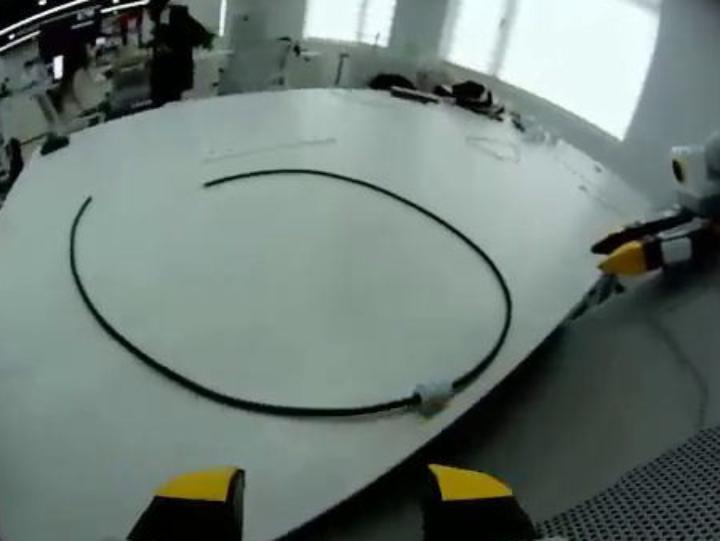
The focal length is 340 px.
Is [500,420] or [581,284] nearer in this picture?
[500,420]

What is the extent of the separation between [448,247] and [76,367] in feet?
1.48

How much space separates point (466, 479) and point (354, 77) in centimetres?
182.5

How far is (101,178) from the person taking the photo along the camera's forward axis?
48.8cm

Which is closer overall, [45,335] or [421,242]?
[45,335]

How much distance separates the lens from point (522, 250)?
478 mm

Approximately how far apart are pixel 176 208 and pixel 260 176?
150 mm

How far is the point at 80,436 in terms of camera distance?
0.570 ft

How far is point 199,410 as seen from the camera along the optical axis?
219 mm

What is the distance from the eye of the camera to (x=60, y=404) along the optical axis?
0.611 feet

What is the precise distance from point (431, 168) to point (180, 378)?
59.2cm

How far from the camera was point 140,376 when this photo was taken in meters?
0.23

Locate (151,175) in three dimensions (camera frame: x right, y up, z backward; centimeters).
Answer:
(-36.1, 18.2, -50.1)

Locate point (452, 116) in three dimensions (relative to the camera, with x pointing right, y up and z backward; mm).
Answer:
(364, 611, -1199)

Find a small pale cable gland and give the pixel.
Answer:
[434,396]

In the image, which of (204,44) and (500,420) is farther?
(204,44)

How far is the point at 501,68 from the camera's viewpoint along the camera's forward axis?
213.6cm

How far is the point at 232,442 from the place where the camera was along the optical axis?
206 mm
